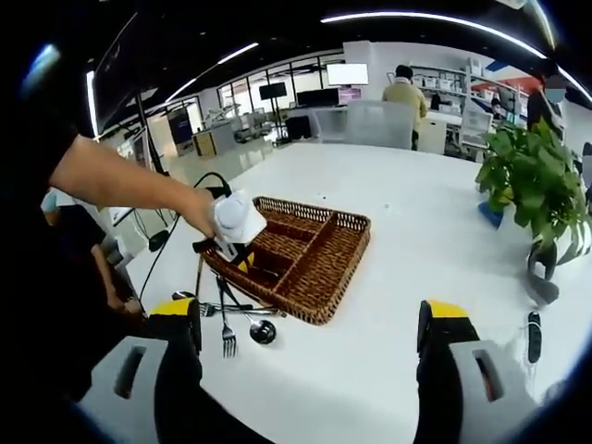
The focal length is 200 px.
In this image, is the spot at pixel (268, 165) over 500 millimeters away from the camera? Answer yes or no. Yes
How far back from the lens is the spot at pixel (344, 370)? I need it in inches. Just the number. 8.6
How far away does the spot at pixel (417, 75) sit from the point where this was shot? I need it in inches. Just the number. 127.3
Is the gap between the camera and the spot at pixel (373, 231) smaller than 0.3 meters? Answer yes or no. No
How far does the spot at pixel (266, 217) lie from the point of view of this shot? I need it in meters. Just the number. 0.565
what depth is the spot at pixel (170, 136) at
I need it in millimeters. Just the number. 5142
